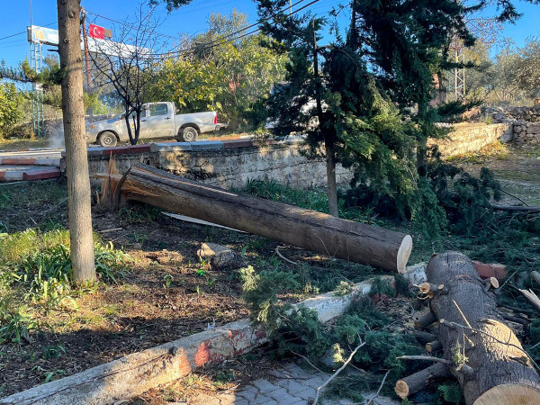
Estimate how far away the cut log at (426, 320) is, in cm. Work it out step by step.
Endpoints: (413, 326), (434, 314)
Physical size: about 19.7 cm
Size in pixels = sqrt((434 - 413)^2 + (326 - 314)^2) = 24 px
Focal length: about 500 px
Depth = focal length * physical size / size in pixels = 500 * 19.7 / 24 = 410.4 cm
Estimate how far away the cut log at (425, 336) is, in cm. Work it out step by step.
Endpoints: (410, 331), (436, 337)
Physical size: about 20.4 cm
Size in pixels = sqrt((436 - 410)^2 + (337 - 331)^2) = 27 px
Depth = focal length * physical size / size in pixels = 500 * 20.4 / 27 = 377.8 cm
